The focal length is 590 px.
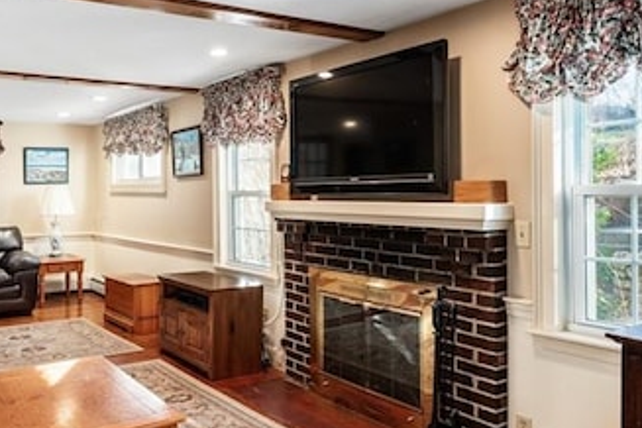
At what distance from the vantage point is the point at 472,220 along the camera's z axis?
288 centimetres

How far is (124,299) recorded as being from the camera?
520 centimetres

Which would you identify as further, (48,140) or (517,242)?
(48,140)

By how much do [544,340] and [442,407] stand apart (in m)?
0.62

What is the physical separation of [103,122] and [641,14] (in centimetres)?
606

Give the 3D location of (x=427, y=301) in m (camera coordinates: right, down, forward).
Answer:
(0.51, 0.44, 3.20)

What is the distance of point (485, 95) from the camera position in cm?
303

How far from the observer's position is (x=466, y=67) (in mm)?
3098

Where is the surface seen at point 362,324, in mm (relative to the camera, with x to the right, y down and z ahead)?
(213, 645, 3575)

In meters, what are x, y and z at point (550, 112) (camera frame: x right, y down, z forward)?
(0.97, -0.44, 2.80)

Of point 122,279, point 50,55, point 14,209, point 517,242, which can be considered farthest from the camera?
point 14,209

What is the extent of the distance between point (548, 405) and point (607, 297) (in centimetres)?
53

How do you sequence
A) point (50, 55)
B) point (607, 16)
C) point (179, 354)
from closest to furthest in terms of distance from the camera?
1. point (607, 16)
2. point (50, 55)
3. point (179, 354)

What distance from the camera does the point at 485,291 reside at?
2.97 m

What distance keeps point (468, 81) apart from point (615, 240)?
0.97m

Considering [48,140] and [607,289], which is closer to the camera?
[607,289]

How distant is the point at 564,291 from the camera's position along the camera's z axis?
2.84 m

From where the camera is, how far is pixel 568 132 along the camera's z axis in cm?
282

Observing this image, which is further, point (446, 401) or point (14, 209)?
point (14, 209)

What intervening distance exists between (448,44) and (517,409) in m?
1.79

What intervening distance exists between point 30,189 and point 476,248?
5.93 m

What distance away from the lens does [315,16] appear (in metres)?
3.10

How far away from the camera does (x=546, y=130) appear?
281 cm
